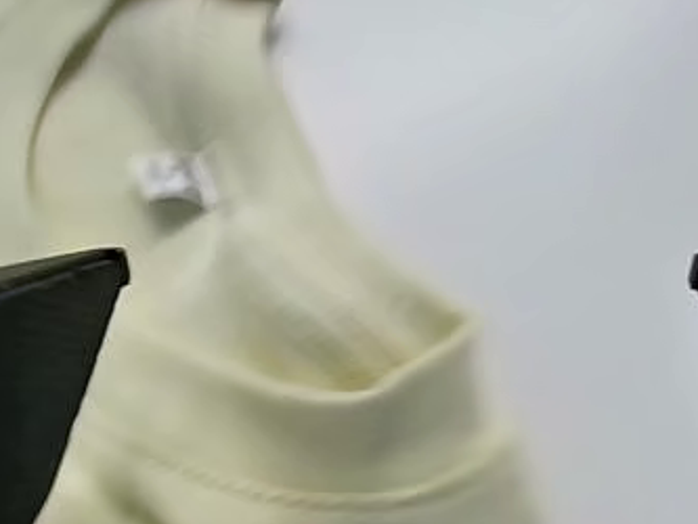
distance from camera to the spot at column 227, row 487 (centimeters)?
Approx. 12.0 cm.
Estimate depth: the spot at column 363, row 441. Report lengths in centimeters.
Approx. 12.0 cm.
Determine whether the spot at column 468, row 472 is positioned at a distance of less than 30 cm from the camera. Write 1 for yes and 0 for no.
1
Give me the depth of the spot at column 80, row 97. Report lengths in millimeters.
Approx. 173 mm.
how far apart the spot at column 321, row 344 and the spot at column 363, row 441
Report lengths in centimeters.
Approx. 2.2 cm.
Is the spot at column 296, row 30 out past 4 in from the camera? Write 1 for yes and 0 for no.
1
